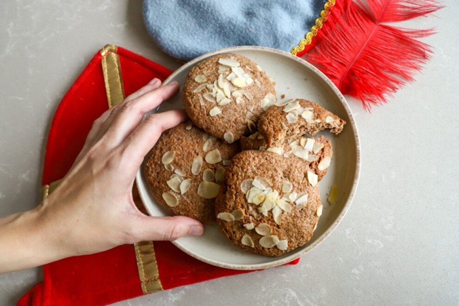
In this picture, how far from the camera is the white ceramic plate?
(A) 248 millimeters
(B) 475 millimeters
(B)
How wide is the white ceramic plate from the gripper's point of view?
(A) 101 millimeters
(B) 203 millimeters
(B)
